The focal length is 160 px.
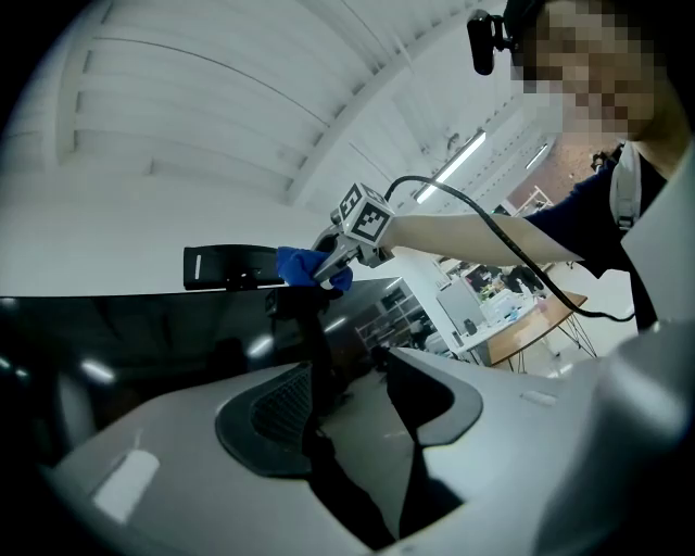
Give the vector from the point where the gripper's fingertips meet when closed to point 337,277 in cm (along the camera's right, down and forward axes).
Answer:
(-3.4, -4.6, 21.6)

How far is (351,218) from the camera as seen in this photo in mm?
232

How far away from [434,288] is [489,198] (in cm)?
379.8

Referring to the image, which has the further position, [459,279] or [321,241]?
[459,279]

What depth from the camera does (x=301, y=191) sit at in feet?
4.095

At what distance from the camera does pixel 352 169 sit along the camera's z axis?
152.6 cm

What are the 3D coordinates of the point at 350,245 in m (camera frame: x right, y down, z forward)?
(0.000, -0.047, 0.274)

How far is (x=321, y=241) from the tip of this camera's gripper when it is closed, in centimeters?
26.1

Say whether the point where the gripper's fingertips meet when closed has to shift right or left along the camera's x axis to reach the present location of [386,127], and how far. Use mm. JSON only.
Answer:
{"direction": "right", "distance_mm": 329}

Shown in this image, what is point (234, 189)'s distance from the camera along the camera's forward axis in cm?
103.4

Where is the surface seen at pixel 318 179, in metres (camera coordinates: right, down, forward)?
(-0.257, -0.767, 1.222)

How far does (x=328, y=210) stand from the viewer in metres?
1.845

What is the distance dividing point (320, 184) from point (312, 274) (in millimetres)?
1500

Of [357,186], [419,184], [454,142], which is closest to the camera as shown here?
[357,186]

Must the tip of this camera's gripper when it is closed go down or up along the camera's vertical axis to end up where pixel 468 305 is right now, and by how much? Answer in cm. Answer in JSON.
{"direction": "down", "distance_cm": 42.4}

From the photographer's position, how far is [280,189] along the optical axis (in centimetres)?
134.1

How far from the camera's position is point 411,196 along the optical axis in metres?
2.410

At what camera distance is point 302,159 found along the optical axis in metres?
1.198

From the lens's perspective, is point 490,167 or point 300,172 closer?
point 300,172

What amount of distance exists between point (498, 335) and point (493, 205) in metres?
4.482

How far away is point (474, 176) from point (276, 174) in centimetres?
386.8

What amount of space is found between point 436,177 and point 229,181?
2.023 meters

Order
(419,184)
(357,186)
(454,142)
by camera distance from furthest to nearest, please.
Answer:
(419,184), (454,142), (357,186)

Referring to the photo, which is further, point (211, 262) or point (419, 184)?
point (419, 184)

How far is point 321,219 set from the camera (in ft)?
5.316

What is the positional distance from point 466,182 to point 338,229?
13.312 feet

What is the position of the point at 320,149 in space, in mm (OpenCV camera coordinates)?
(-229, -972, 1096)
